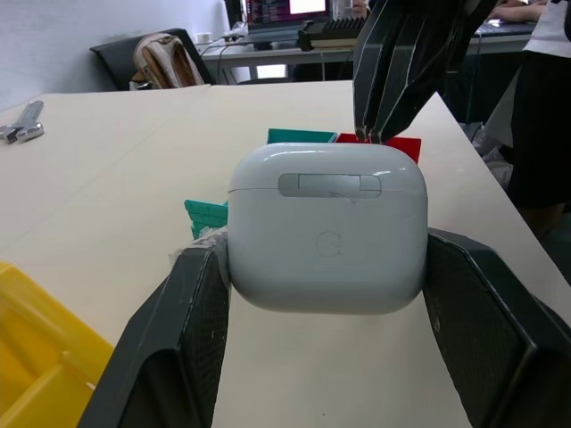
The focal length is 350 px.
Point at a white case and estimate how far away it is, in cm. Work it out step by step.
Location: (327, 218)
Edge pixels: (228, 228), (426, 228)
Apparent size = 426 - 228 = 198 px
Actual size ≈ 5.1 cm
Depth = focal length × actual size / apparent size = 350 × 5.1 / 198 = 9.0 cm
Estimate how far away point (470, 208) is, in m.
0.300
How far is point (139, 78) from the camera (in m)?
1.006
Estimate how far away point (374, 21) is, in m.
0.130
